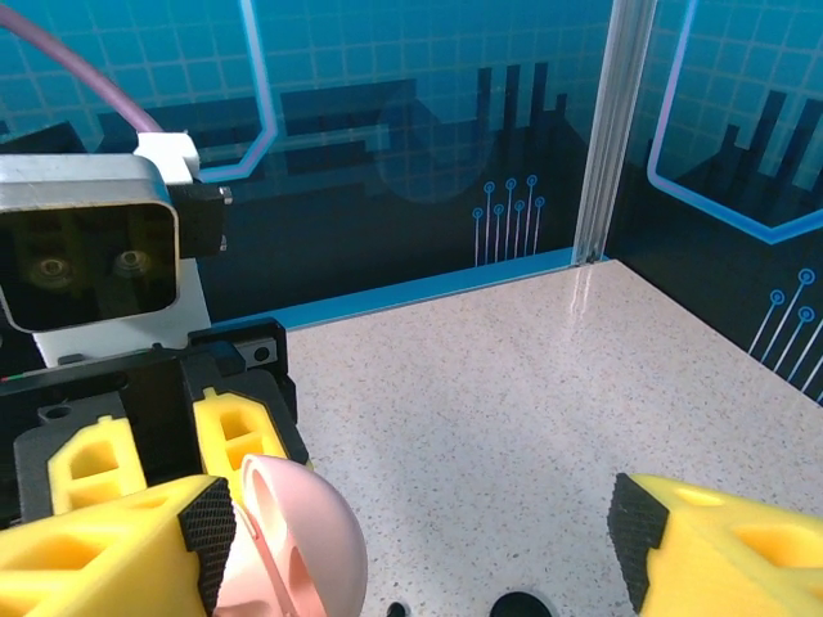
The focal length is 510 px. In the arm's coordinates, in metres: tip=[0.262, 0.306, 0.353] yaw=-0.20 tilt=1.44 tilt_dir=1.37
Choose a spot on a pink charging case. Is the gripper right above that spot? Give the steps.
Pink charging case: at (298, 562)
Spot straight below the gripper: below the image
Gap right in the image: about -0.025 m
Gap up in the image: about -0.002 m
Image right, in the arm's axes = (cos(yaw), sin(yaw)) = (cos(-0.20), sin(-0.20)) = (0.980, -0.199)
Image up, in the arm's axes = (-sin(yaw), cos(yaw)) = (0.199, 0.980)
Move = gap right * image right + gap up * image up = -0.025 * (0.980, -0.199) + (-0.002) * (0.199, 0.980) = (-0.025, 0.003) m
Goal = tip + move = (0.262, 0.306) + (-0.025, 0.003) = (0.237, 0.309) m
Length of the move = sqrt((-0.025)^2 + 0.003^2) = 0.025 m
Lined up (within 0.02 m)? 0.025 >= 0.02, so no
